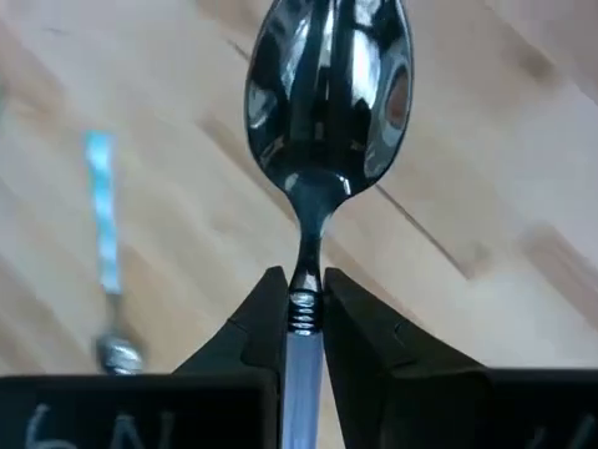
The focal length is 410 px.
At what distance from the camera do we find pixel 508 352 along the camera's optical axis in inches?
8.09

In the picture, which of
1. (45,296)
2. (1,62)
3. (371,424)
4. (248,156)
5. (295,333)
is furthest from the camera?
(45,296)

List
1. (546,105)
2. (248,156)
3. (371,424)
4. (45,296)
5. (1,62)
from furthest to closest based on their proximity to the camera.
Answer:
(45,296) → (1,62) → (248,156) → (546,105) → (371,424)

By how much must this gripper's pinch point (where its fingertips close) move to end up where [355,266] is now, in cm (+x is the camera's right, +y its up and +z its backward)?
(2.6, -0.4, -10.6)

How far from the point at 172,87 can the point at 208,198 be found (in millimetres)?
65

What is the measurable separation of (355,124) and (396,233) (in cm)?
12.0

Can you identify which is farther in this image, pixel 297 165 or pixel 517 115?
pixel 517 115

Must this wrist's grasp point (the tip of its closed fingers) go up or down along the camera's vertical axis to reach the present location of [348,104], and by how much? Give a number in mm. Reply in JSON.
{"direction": "up", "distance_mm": 45}

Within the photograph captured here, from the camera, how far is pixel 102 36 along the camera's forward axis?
22.4 centimetres

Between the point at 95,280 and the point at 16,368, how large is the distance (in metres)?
0.117

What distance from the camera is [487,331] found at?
8.11 inches

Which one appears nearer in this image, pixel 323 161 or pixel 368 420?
pixel 368 420

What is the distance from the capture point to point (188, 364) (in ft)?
0.196

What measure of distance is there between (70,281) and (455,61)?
0.873 ft

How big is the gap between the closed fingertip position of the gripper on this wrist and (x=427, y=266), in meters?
0.114

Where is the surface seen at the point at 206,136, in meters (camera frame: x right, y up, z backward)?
(-0.052, 0.049, -0.222)

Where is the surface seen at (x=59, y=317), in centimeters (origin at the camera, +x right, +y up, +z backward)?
(-17.1, -6.6, -27.7)

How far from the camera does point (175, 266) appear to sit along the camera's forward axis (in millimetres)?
244

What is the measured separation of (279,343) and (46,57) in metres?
0.258

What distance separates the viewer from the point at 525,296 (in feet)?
0.650

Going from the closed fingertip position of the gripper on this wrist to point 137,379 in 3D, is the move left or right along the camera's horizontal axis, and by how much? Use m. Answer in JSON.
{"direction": "left", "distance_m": 0.018}

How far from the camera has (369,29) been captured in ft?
0.290

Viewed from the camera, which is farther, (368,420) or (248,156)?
(248,156)

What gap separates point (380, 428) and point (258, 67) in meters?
0.077

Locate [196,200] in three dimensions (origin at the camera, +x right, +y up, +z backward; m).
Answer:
(-0.060, 0.014, -0.231)

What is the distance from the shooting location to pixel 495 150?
188 mm

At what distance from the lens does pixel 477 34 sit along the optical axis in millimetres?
180
